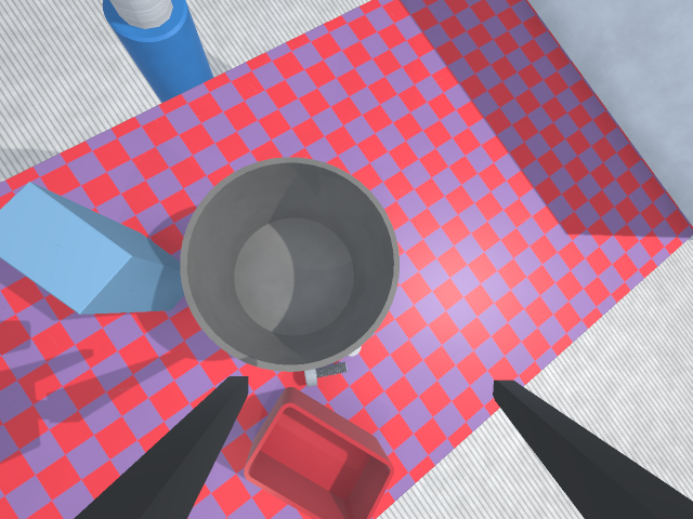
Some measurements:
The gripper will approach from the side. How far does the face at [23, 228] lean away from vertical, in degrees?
Approx. 90°
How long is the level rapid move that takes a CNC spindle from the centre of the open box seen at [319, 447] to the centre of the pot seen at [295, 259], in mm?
Approx. 184 mm
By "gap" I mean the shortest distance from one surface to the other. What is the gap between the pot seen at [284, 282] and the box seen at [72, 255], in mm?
Approx. 23 mm
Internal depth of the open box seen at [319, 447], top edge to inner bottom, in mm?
Approx. 56 mm
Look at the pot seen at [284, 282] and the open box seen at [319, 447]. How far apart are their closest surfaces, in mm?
Approx. 46 mm
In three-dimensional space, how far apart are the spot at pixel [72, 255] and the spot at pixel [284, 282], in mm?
Approx. 195 mm
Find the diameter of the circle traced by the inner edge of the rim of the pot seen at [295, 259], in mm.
Approx. 152 mm
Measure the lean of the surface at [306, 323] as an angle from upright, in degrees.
Approx. 90°
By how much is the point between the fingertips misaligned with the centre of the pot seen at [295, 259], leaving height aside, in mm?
Approx. 65 mm
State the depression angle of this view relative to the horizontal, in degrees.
Approx. 78°
